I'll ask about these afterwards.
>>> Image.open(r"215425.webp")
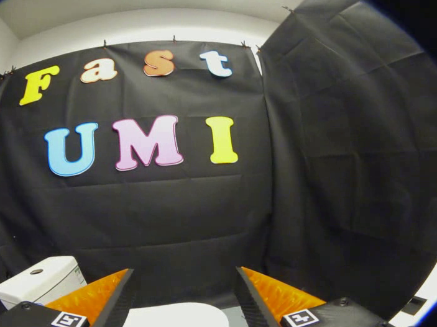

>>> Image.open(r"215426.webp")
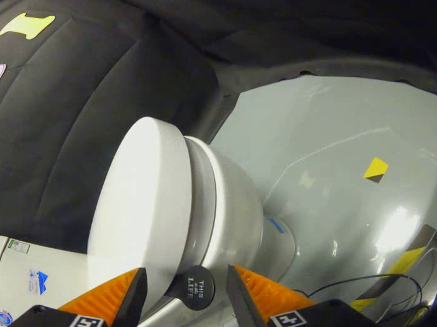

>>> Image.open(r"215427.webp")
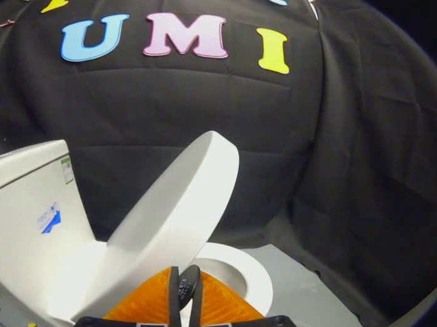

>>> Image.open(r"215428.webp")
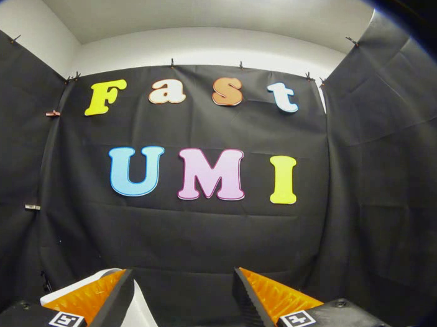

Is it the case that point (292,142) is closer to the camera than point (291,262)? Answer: nope
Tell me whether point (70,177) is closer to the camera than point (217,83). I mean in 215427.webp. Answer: yep
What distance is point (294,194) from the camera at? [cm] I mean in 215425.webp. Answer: About 95.7 cm from the camera.
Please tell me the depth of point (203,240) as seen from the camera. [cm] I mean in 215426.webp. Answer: Looks like 14.5 cm.
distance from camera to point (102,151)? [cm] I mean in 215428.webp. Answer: Around 98.8 cm.
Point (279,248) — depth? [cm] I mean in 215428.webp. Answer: Depth: 89.8 cm.
